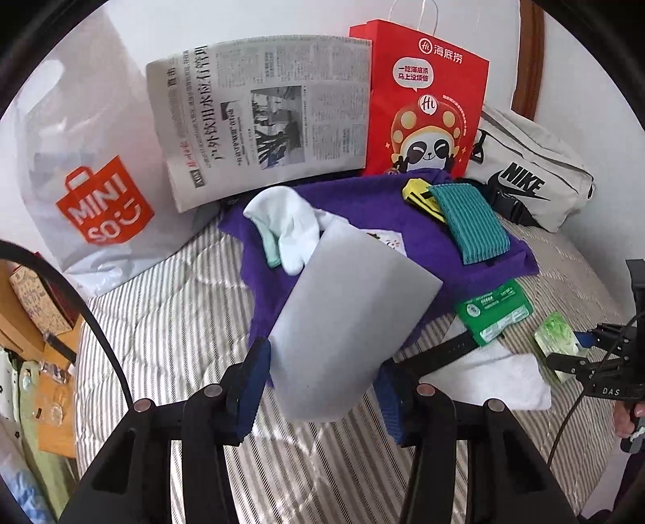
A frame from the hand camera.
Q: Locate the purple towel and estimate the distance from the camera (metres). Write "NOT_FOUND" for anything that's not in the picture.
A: (363, 202), 0.34 meters
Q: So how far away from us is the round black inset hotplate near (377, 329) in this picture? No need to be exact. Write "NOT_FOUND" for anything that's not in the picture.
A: NOT_FOUND
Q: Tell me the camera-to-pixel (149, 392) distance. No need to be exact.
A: About 0.17 meters
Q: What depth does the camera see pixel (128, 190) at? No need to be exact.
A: About 0.17 meters
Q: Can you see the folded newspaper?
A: Yes
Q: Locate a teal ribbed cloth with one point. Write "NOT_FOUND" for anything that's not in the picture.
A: (468, 222)
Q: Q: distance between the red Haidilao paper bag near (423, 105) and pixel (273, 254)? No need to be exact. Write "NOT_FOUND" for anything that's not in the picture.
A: About 0.31 meters
